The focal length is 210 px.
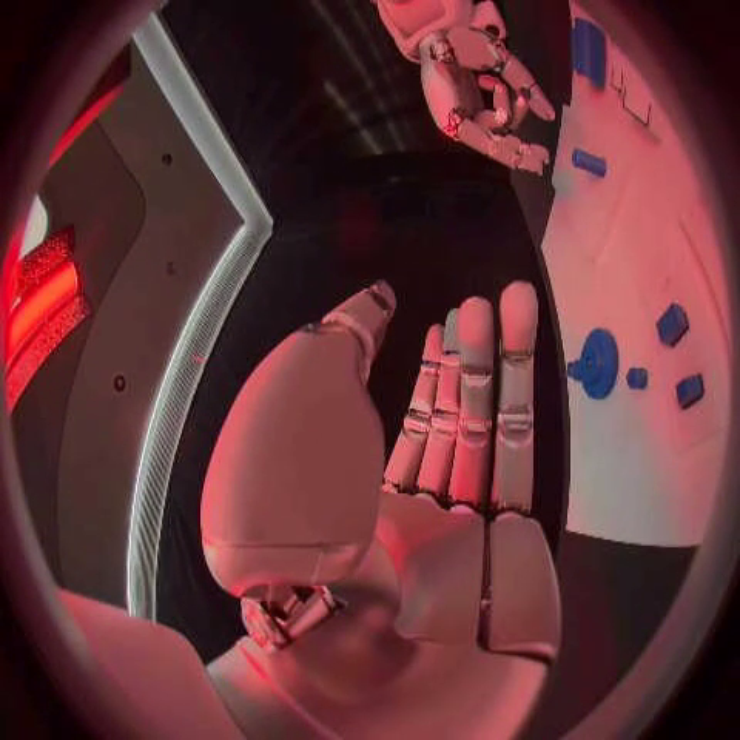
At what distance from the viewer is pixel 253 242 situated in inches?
51.94
